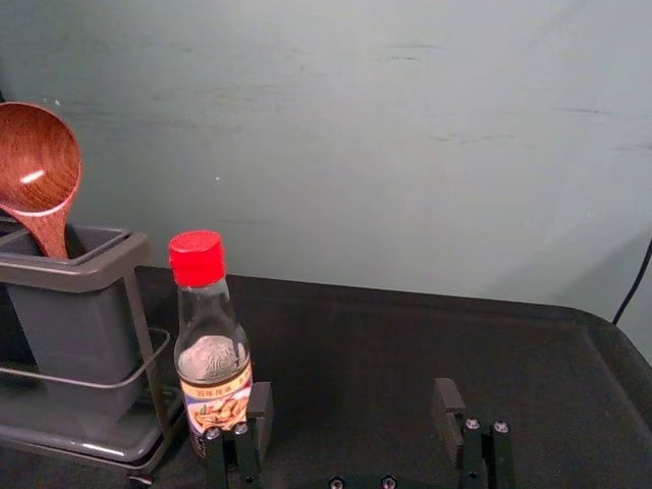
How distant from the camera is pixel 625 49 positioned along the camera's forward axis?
60.8 cm

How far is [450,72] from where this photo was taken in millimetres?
665

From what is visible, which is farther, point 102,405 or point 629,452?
point 629,452

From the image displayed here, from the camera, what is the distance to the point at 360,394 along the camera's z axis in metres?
0.372

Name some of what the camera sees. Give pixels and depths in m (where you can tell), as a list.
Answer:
- thin cable (635,285)
- bottle (216,346): 0.251 m

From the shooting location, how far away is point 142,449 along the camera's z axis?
0.296 meters

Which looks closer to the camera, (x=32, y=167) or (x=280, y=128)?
(x=32, y=167)

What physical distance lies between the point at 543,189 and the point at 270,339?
1.909ft

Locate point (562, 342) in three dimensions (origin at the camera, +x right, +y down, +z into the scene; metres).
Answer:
(0.257, 0.105, 0.430)

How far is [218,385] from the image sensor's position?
25.5 cm

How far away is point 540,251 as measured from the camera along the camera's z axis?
2.579 feet

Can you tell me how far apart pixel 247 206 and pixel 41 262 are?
633mm

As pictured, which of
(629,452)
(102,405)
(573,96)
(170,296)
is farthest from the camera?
(573,96)

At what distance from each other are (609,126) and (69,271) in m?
0.786

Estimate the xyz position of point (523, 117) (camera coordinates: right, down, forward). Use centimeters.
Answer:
(33.6, -21.8, 67.8)

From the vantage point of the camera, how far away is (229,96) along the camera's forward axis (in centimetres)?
74.5

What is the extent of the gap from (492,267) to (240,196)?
539mm

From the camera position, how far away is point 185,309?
24.5 centimetres
